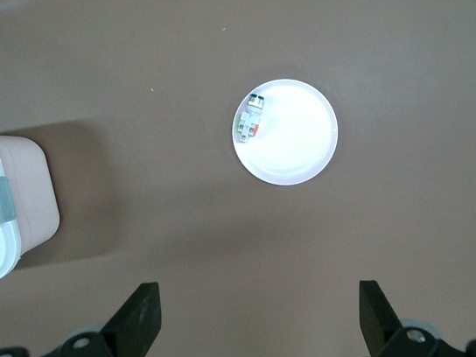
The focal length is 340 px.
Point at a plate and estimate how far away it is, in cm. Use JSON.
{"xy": [292, 146], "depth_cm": 60.9}
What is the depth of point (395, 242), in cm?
62.6
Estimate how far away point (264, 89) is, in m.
0.595
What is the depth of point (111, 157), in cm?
62.1
